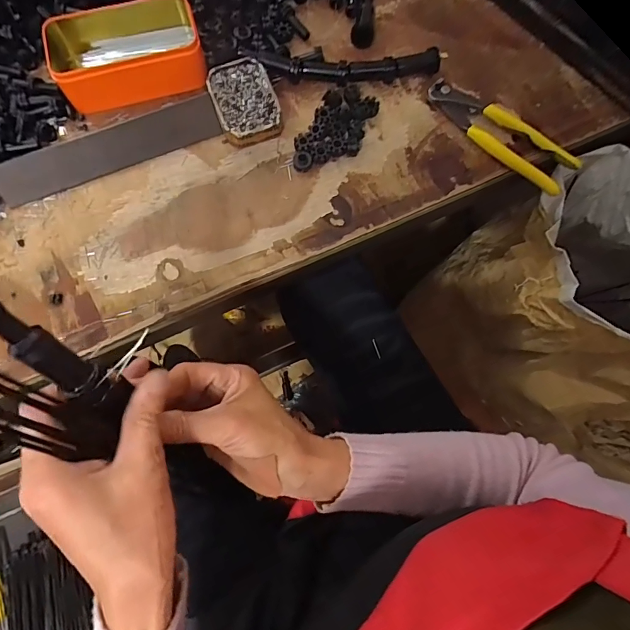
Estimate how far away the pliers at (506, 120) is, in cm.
41.6
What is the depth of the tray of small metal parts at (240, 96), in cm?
42.6
